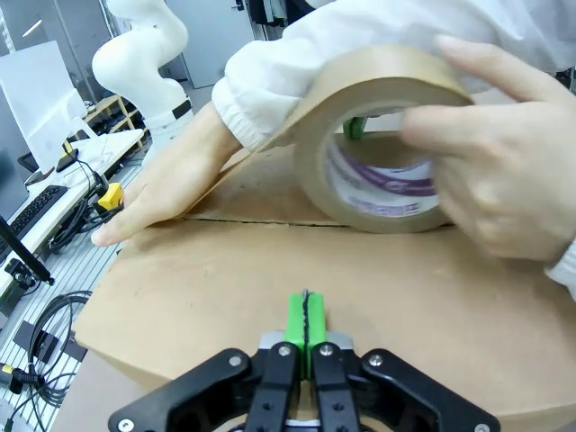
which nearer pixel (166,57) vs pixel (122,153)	pixel (166,57)
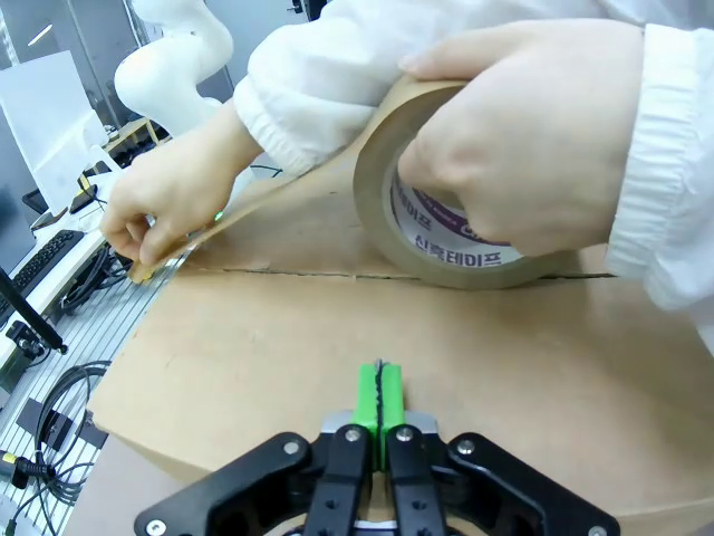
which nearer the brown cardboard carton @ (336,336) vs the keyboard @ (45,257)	the brown cardboard carton
